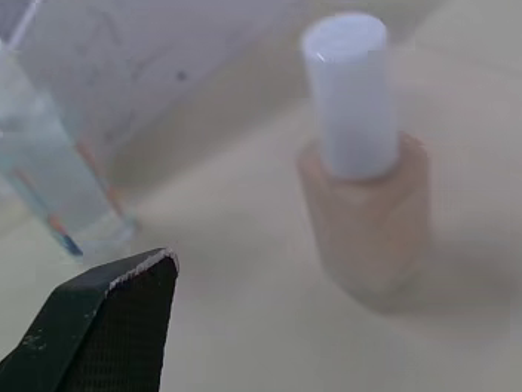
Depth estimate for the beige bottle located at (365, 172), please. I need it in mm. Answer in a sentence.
From the lens, the beige bottle located at (365, 172) is about 177mm away.

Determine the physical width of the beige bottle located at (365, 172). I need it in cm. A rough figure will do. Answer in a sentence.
Width-wise, the beige bottle located at (365, 172) comes in at 4cm.

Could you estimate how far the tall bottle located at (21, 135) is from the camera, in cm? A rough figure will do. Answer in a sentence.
The z-distance from the camera to the tall bottle located at (21, 135) is 20cm.

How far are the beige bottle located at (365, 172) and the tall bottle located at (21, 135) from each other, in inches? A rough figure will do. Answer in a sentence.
The actual distance between the beige bottle located at (365, 172) and the tall bottle located at (21, 135) is close to 5in.

